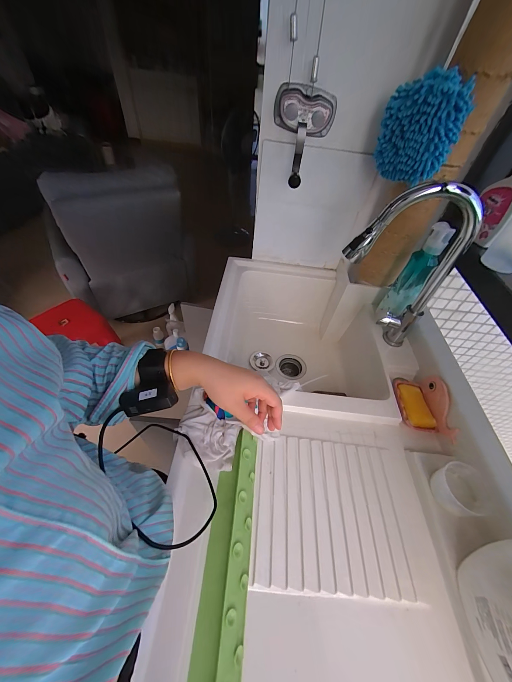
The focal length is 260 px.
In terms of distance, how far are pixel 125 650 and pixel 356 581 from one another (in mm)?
360

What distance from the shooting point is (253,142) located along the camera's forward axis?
2.37 metres

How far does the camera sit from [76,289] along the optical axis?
146.5 cm

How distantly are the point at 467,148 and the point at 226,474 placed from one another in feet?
2.75

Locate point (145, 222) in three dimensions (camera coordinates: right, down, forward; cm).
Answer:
(-53.3, -57.6, 124.7)

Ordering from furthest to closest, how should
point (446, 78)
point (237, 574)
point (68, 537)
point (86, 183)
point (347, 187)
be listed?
1. point (86, 183)
2. point (347, 187)
3. point (446, 78)
4. point (237, 574)
5. point (68, 537)

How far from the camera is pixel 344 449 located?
21.55 inches

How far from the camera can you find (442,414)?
22.73 inches

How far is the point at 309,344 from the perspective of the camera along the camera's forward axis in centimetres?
102.2

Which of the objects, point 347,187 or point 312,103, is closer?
point 312,103

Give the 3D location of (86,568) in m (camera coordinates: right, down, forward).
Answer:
(-0.119, 0.160, 0.181)

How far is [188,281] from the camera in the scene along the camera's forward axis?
1.71 metres

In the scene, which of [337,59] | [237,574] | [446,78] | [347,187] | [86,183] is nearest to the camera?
[237,574]

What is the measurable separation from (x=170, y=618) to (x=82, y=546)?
31.8cm

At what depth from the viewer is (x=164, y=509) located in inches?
14.25

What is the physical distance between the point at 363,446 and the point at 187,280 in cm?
145.5

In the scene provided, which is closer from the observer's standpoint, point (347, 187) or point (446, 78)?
point (446, 78)

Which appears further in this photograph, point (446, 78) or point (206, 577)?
point (446, 78)

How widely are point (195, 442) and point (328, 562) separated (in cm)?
30.0

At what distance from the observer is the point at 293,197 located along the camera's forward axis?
2.570ft

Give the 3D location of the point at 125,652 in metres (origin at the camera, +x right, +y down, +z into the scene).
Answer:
(-0.102, 0.244, 0.201)

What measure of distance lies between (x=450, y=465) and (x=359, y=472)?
6.61 inches

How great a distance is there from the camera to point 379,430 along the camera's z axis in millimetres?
585
